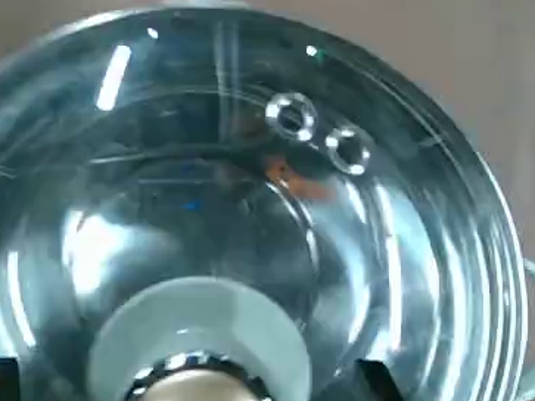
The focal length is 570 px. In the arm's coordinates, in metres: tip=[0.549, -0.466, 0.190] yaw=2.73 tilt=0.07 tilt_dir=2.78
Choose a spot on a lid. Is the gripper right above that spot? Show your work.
Lid: at (226, 157)
Where the gripper would land: (190, 369)
Error right in the image ≈ 0.018 m
Error up in the image ≈ 0.048 m
Image right, in the arm's axes = (cos(yaw), sin(yaw)) = (cos(2.73), sin(2.73)) = (-0.916, 0.400)
Image up, in the arm's axes = (-sin(yaw), cos(yaw)) = (-0.400, -0.916)
Move = error right × image right + error up × image up = 0.018 × (-0.916, 0.400) + 0.048 × (-0.400, -0.916) = (-0.036, -0.037) m
Target = tip + move = (0.549, -0.466) + (-0.036, -0.037) = (0.513, -0.503) m
Distance to move = √((-0.036)² + (-0.037)²) = 0.052 m
Lined up (within 0.02 m)? 0.052 ≥ 0.02, so no
